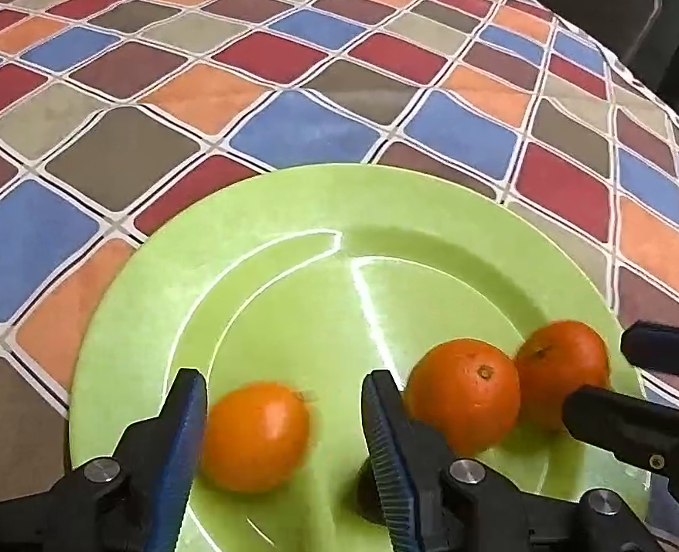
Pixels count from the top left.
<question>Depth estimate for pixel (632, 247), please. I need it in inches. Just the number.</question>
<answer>10.1</answer>
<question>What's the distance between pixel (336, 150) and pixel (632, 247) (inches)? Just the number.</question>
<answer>7.6</answer>
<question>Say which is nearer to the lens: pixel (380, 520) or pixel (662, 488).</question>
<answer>pixel (380, 520)</answer>
